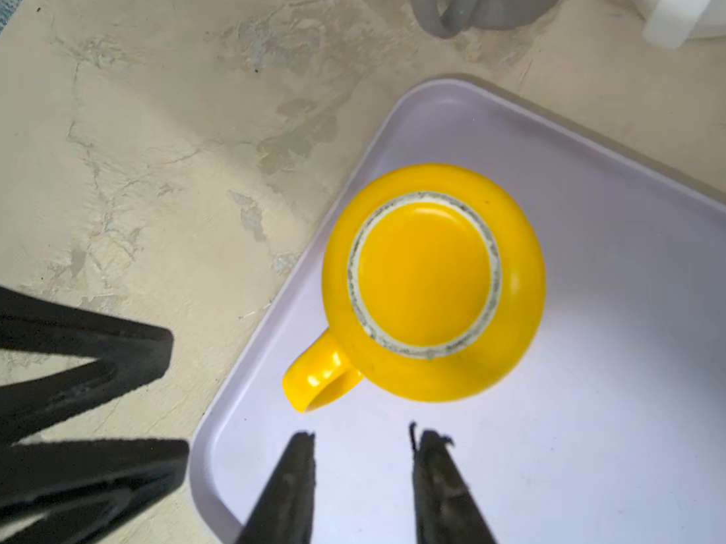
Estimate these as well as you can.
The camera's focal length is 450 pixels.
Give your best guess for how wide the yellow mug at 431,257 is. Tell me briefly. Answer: The width of the yellow mug at 431,257 is 7.3 centimetres.
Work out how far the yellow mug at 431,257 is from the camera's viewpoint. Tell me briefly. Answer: In camera coordinates, the yellow mug at 431,257 has a depth of 14.9 centimetres.
